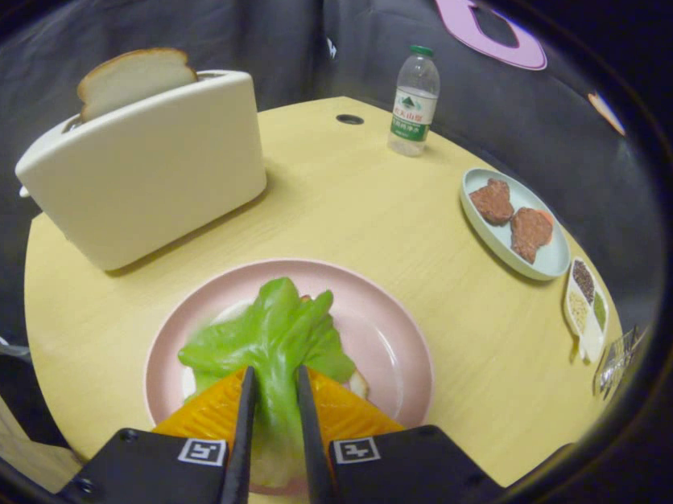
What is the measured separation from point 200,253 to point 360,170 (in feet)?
0.820

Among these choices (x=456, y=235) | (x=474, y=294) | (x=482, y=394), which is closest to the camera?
(x=482, y=394)

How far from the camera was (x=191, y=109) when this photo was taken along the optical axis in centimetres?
14.7

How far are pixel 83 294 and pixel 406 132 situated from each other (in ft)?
1.642

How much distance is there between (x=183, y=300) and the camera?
173mm

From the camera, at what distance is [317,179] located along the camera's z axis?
0.338m

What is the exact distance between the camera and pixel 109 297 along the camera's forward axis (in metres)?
0.190

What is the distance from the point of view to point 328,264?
208mm

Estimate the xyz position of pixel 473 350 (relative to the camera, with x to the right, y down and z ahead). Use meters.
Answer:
(0.139, 0.103, 0.216)

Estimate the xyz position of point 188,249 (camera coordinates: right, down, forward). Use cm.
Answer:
(-14.9, -0.5, 23.9)

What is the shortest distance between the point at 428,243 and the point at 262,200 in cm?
20.0

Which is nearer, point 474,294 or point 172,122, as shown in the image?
point 172,122

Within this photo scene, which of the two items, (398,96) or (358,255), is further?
(398,96)

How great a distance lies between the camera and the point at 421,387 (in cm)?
16.7

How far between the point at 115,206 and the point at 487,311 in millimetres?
368

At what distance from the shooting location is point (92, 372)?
138mm

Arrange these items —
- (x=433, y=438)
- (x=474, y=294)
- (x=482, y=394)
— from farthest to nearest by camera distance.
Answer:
(x=474, y=294), (x=482, y=394), (x=433, y=438)

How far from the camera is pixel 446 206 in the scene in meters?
0.330

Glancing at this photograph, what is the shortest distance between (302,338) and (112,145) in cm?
20.0

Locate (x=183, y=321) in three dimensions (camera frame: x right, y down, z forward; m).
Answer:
(-0.116, 0.061, 0.171)

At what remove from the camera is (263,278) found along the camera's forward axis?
0.207m

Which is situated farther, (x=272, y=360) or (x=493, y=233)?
(x=493, y=233)

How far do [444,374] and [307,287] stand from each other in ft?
0.508
